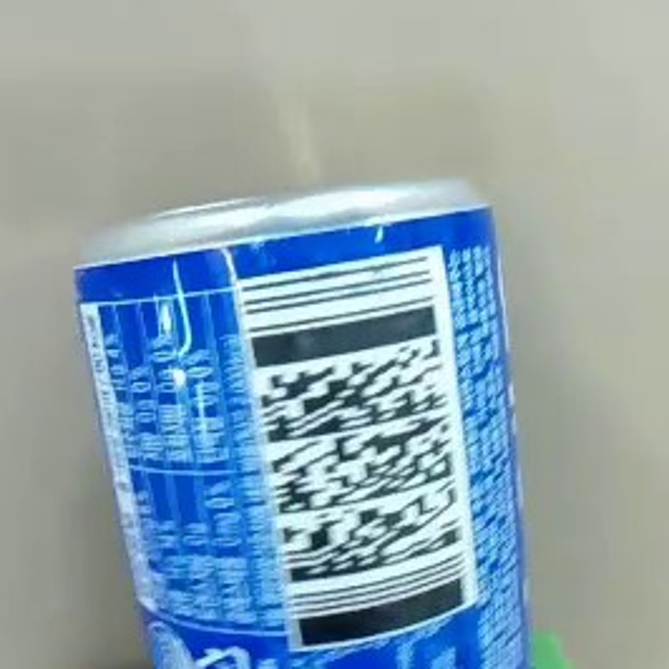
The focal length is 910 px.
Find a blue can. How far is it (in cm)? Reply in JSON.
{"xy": [300, 355], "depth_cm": 9.1}
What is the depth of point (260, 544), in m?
0.10
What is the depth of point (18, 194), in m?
0.13
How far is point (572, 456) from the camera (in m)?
0.15
